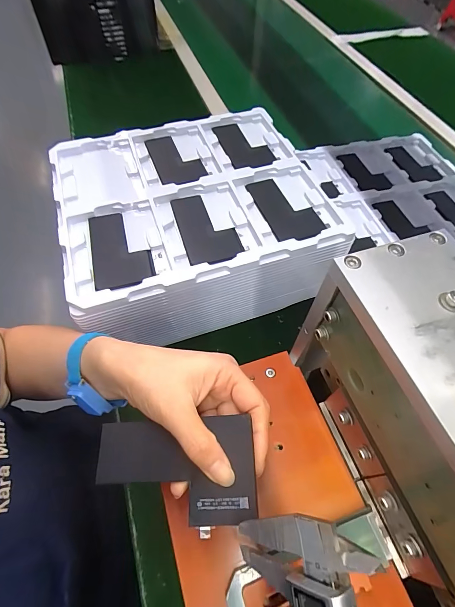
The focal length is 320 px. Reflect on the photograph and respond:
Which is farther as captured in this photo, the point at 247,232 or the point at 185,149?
the point at 185,149

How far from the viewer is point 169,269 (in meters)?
0.340

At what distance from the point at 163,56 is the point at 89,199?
2.093 ft

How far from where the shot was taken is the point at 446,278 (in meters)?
0.182

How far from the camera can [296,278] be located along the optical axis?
0.397 metres

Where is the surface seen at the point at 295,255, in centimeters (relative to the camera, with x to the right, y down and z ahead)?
(7.4, -5.3, 35.5)

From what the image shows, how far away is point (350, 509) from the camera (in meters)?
0.233

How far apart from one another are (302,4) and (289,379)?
1606 millimetres

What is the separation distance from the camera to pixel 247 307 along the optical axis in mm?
415

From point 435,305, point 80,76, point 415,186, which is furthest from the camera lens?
point 80,76

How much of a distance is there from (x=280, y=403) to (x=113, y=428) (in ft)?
0.443

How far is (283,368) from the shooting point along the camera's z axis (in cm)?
29.3

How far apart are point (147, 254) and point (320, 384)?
0.732 feet

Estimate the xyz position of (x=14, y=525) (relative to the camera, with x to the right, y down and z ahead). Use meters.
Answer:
(-0.135, 0.140, 0.204)

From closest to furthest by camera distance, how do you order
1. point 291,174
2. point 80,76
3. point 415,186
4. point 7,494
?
point 7,494 < point 291,174 < point 415,186 < point 80,76

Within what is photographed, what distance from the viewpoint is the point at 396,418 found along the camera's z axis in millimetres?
178

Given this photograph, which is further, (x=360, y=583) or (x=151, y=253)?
(x=151, y=253)

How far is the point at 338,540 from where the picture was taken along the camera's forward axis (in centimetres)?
13.6

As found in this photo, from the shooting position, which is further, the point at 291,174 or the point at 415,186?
the point at 415,186

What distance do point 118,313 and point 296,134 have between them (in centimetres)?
93.8

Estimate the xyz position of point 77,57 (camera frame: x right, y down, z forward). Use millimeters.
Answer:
(-385, -631, 830)

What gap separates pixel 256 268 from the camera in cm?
35.0

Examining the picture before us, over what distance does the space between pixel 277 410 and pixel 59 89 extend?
1.724 metres
